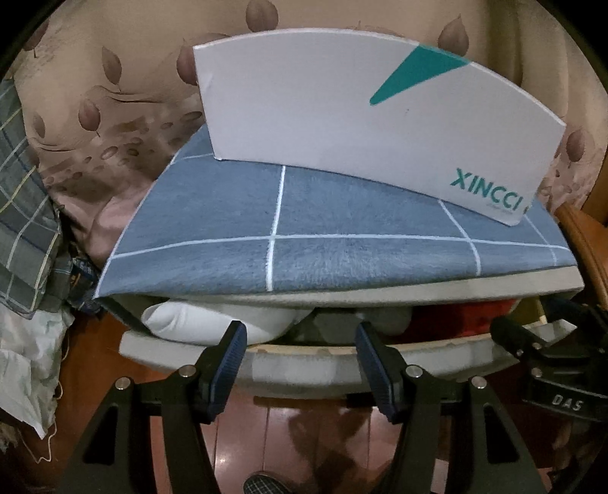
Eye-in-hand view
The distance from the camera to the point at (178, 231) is 14.7 centimetres.
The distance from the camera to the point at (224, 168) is 19.3 centimetres.
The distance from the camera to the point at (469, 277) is 12.7 centimetres.
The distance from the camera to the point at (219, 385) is 7.4 centimetres.
